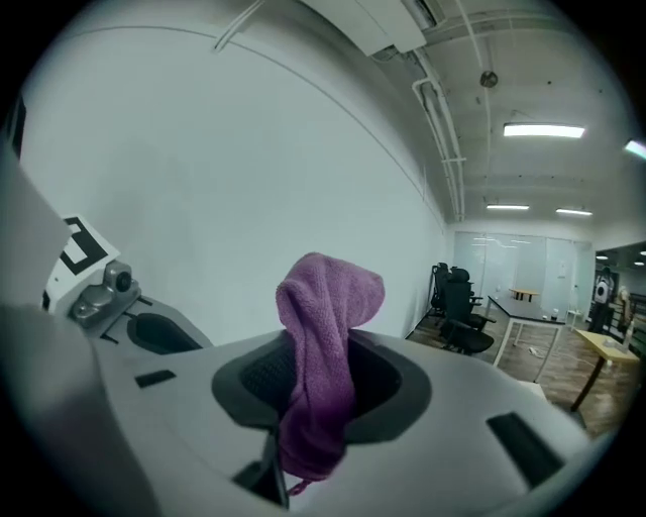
Say the depth of the spot at column 344, row 130. Reply in plain English.
=> Looks like 78.1 centimeters.
how far away is the spot at column 453, row 329 from the camera in this shot
Reply in plain English.
=> Somewhere near 119.9 centimeters.
depth from camera for the spot at column 198, row 152
Reply in plain English.
=> I'd estimate 34.7 centimeters.
